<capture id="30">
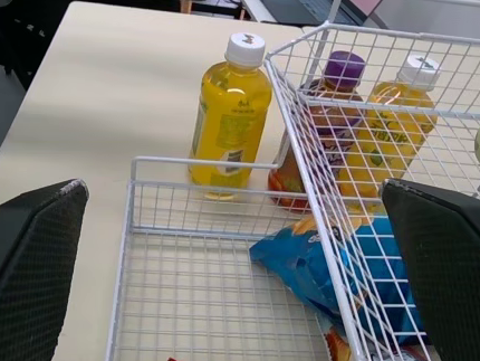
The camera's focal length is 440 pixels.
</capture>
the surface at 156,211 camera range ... 382 mm.
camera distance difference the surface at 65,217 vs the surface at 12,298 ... 22 mm.
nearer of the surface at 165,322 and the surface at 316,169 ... The surface at 316,169.
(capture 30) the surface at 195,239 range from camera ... 370 mm.
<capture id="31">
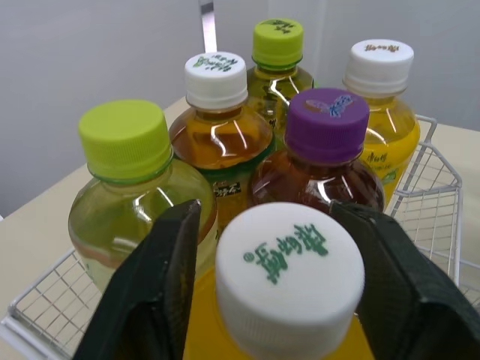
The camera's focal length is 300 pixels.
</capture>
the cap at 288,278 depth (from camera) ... 64 mm.
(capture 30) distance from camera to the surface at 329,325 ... 300 mm.
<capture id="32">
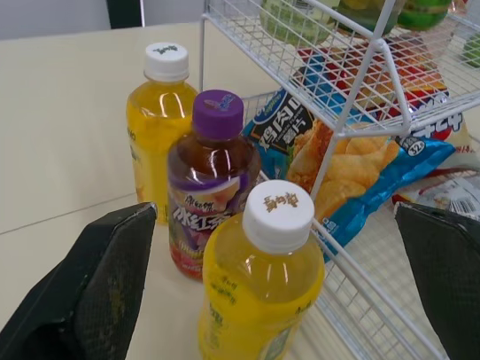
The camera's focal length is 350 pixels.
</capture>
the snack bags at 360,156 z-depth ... 273 mm.
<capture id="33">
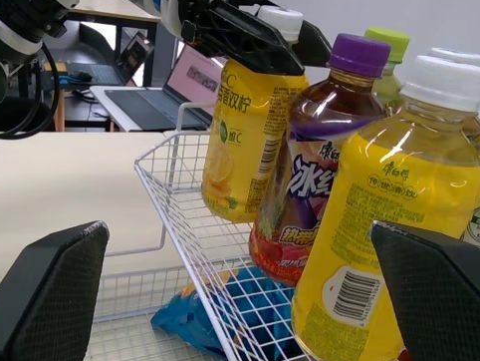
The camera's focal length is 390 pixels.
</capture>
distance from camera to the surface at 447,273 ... 74 mm.
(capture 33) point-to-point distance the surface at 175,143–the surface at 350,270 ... 183 mm.
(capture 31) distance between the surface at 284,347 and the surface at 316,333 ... 8 mm.
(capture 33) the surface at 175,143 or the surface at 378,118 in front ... The surface at 378,118.
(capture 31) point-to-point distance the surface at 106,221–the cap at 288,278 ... 81 mm.
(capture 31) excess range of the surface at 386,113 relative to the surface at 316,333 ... 99 mm.
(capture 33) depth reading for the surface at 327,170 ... 210 mm.
